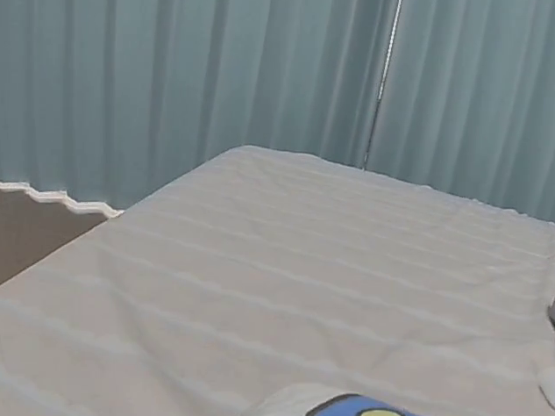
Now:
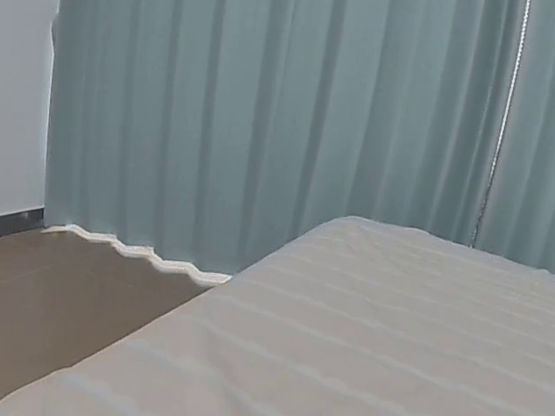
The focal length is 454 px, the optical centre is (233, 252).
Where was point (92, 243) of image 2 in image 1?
[6, 192]
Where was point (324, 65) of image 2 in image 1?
[218, 4]
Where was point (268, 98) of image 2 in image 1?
[166, 39]
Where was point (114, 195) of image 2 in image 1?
[22, 144]
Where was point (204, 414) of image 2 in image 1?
[97, 314]
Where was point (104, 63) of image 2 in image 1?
[3, 13]
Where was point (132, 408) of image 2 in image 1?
[39, 315]
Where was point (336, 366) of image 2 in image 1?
[212, 272]
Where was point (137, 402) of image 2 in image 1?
[42, 310]
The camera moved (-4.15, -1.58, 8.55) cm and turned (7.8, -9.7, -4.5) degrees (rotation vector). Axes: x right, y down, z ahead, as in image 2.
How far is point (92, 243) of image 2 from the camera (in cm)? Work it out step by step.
Match in image 1: (6, 192)
Lens distortion: too large to triangulate
Depth ≈ 191.3 cm
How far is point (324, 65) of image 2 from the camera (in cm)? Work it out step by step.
Match in image 1: (218, 4)
Lens distortion: too large to triangulate
Depth ≈ 130.9 cm
